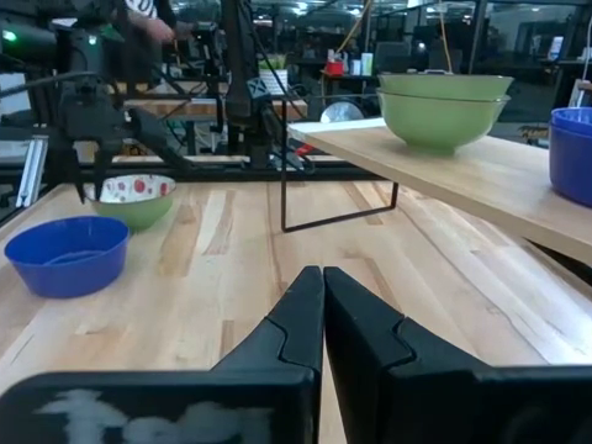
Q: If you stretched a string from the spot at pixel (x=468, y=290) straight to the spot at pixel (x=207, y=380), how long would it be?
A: roughly 44.7 centimeters
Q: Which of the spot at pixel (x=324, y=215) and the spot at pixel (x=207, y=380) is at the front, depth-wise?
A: the spot at pixel (x=207, y=380)
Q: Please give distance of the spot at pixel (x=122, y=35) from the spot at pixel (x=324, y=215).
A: roughly 35.9 centimeters
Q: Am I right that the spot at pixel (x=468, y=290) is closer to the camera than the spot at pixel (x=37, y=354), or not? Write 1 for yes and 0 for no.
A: 0
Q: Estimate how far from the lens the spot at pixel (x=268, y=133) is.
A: roughly 73.6 centimeters
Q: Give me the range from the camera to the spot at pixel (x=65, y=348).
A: roughly 33.6 centimeters
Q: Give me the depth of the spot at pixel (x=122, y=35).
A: roughly 47.1 centimeters
